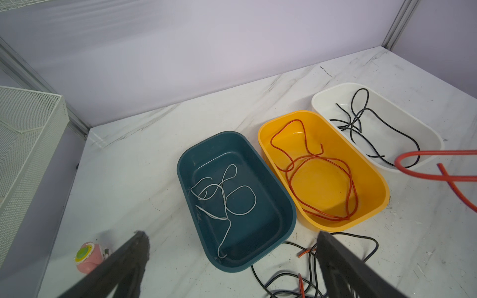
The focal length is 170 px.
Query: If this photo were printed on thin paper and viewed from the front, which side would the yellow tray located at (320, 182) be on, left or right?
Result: right
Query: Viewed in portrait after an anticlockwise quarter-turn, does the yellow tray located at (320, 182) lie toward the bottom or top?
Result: top
